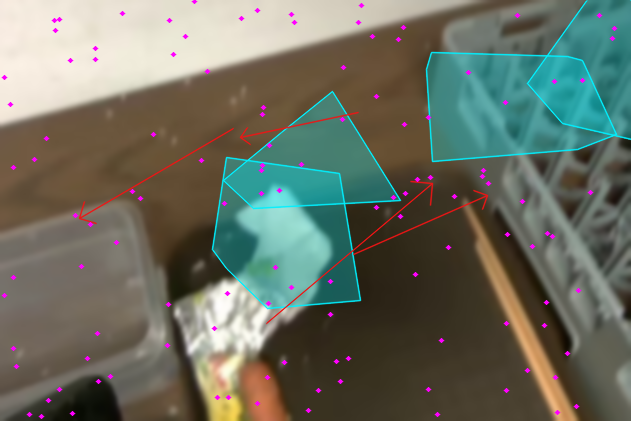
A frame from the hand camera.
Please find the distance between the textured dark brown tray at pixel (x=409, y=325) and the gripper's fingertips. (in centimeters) I estimate 41.5 cm.
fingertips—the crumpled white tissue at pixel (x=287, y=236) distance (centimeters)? The gap is 44.7 cm.
